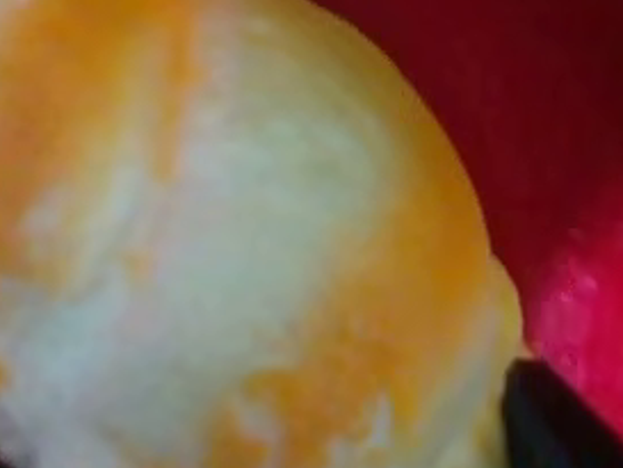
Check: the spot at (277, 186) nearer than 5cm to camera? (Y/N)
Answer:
N
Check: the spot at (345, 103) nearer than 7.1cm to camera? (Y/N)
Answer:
N
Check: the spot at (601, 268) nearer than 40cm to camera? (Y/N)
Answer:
Y
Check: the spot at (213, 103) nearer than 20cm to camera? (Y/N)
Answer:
Y
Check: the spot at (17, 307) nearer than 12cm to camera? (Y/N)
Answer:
Y
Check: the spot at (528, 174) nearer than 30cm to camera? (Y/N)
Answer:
Y
